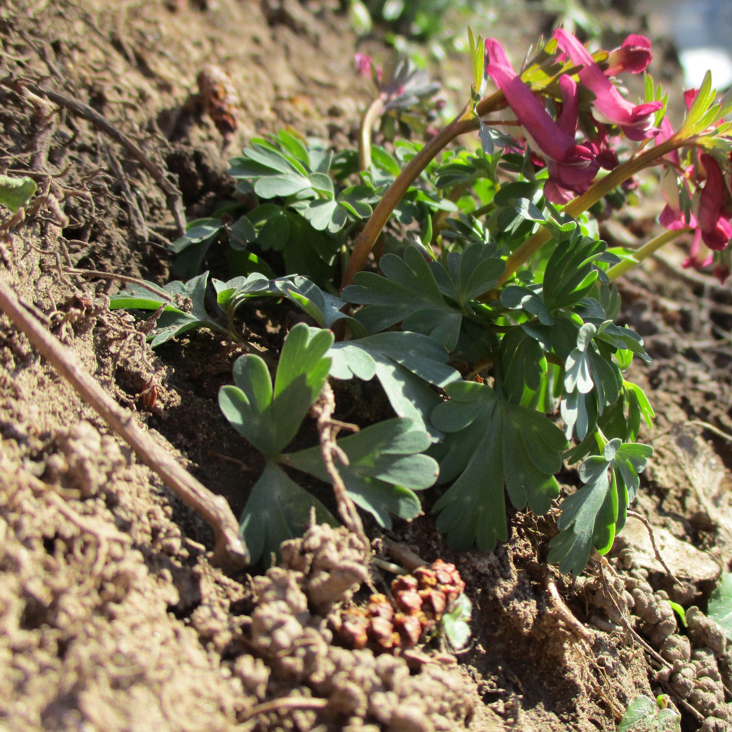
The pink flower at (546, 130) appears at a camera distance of 180 millimetres.
